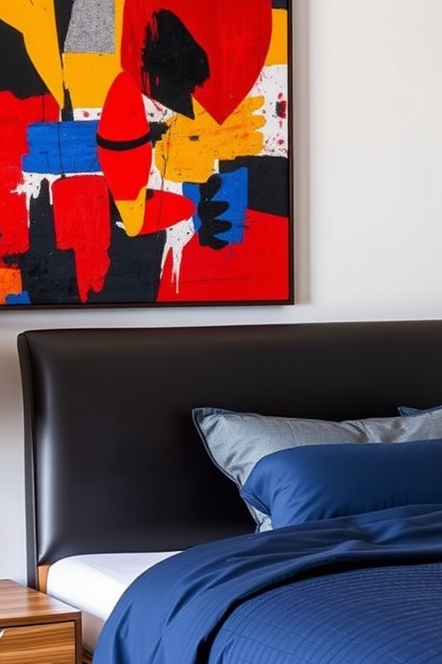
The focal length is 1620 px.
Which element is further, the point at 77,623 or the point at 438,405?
the point at 438,405

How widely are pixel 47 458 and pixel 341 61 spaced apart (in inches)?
56.8

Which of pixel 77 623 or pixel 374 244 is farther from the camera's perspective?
pixel 374 244

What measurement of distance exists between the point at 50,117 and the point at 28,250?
1.13 ft

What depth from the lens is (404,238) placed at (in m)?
4.73

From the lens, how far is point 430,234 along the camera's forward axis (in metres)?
4.76

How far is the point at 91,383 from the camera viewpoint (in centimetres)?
412

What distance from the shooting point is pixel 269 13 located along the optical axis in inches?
177

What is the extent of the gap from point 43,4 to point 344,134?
0.95 meters

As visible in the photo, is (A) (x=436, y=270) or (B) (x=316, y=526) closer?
(B) (x=316, y=526)

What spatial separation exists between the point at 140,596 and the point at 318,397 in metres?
1.13

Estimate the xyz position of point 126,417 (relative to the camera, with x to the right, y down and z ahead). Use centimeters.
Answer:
(-24, 22, 415)

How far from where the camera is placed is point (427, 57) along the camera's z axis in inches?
187

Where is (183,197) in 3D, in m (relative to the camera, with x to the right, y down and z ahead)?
(-0.10, -0.36, 4.40)

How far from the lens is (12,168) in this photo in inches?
165

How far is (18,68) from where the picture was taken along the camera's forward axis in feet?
13.8

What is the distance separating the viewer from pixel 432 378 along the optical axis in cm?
450

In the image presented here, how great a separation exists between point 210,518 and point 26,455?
0.50 metres

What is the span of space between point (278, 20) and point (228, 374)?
100 centimetres

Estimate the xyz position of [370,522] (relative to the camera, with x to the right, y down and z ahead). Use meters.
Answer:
(0.33, 0.42, 3.56)

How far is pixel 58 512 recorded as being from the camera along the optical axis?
4.07 m
